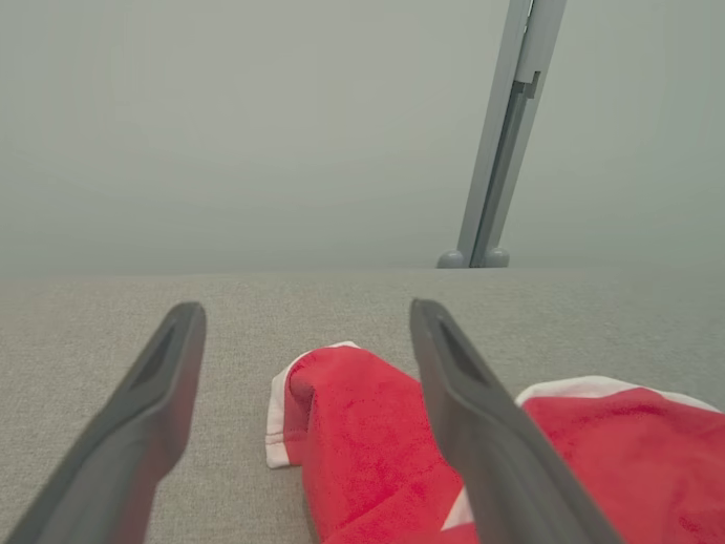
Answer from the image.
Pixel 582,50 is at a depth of 27in.
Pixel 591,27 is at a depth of 27in.
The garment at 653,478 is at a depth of 9in.
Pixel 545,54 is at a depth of 27in.
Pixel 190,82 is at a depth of 24in.
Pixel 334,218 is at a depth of 29in.
